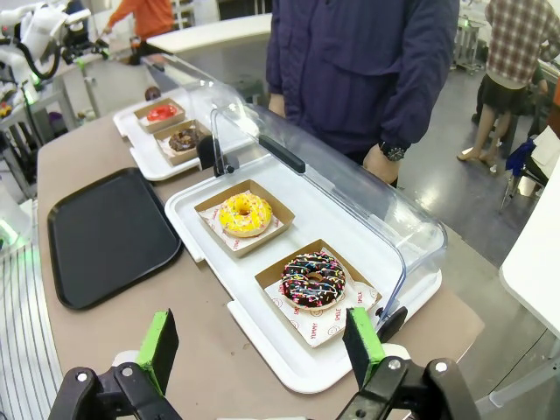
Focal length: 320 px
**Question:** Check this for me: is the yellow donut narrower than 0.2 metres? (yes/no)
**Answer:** Yes.

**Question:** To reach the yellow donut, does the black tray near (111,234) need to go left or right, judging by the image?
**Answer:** right

